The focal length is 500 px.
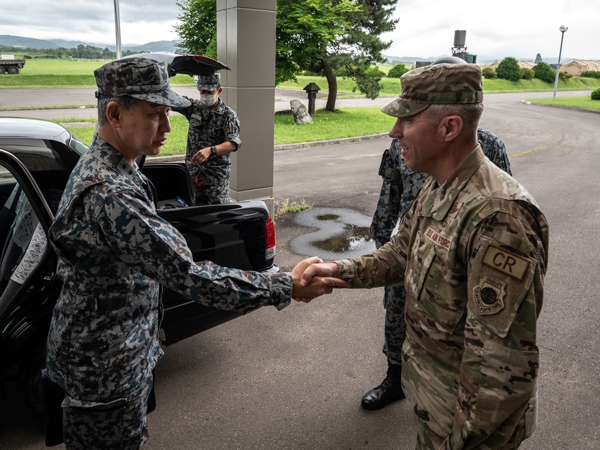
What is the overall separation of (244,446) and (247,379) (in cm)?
73

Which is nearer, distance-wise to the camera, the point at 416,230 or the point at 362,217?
the point at 416,230

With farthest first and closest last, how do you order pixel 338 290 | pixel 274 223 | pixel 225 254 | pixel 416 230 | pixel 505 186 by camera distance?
pixel 274 223
pixel 338 290
pixel 225 254
pixel 416 230
pixel 505 186

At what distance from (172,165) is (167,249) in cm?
337

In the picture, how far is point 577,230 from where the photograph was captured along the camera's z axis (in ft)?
25.6

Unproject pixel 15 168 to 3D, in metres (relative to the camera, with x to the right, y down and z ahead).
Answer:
(-1.64, -0.32, 2.91)

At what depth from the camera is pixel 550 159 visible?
45.9 ft

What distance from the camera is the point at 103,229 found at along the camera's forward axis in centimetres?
184

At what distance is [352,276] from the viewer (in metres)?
2.42

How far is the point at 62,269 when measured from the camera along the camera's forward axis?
200cm

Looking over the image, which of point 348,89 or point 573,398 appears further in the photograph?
point 348,89

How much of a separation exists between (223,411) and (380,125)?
18391 mm

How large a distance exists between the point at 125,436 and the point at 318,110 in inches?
903

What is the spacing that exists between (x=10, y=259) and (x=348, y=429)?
8.23 feet

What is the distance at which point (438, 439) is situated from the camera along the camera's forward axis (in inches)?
76.3

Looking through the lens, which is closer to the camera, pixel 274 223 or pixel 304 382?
pixel 304 382

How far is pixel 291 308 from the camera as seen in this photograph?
5.14 metres

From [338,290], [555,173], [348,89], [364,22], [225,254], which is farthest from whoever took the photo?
[348,89]

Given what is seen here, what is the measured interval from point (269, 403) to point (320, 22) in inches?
703

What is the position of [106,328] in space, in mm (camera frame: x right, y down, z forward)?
(-768, 412, 2002)

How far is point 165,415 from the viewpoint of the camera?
346 cm

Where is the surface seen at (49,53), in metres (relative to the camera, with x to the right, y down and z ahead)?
(-33.17, -22.80, 66.96)

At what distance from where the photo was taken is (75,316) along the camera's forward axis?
6.50 feet
